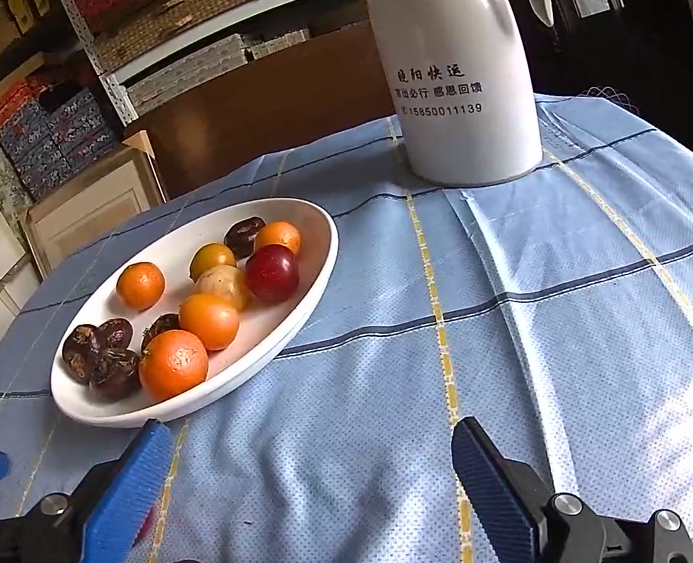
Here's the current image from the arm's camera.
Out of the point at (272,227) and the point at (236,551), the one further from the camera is the point at (272,227).
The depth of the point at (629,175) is 10.8 inches.
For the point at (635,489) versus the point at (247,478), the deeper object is the point at (247,478).
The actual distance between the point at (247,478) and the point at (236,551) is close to 1.6 inches.
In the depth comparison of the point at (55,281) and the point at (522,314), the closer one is the point at (522,314).
